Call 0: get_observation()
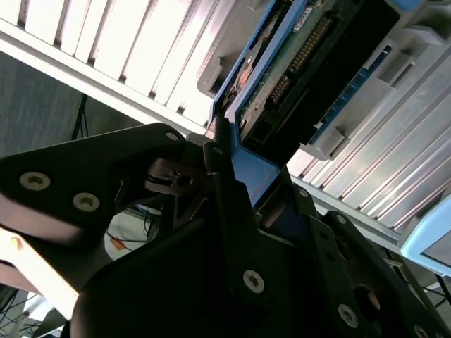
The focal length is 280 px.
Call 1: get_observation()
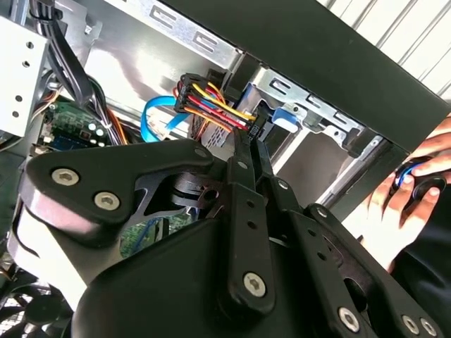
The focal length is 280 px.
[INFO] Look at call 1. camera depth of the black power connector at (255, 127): 18cm
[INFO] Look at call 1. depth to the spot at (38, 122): 31cm
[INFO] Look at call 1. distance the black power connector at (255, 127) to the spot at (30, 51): 13cm
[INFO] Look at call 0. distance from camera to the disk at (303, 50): 12cm
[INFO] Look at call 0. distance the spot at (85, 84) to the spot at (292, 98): 31cm
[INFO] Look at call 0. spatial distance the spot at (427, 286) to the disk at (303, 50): 228cm
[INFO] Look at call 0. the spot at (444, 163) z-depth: 40cm
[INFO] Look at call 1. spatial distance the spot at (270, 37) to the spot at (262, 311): 12cm
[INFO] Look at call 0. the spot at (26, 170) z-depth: 7cm
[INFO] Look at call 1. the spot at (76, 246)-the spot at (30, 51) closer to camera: the spot at (76, 246)
